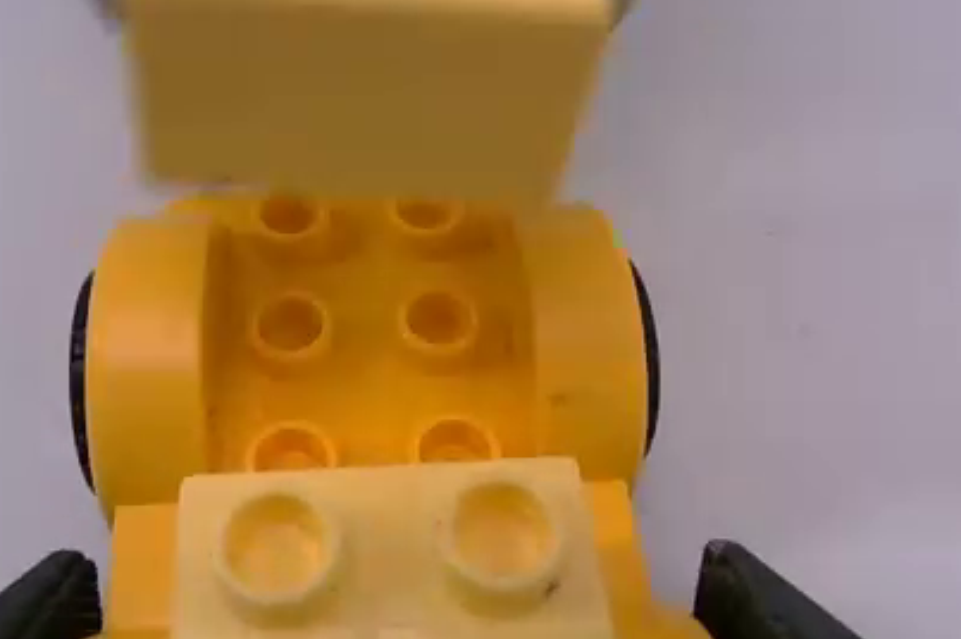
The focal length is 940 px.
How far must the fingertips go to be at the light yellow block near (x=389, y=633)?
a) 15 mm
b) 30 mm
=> b
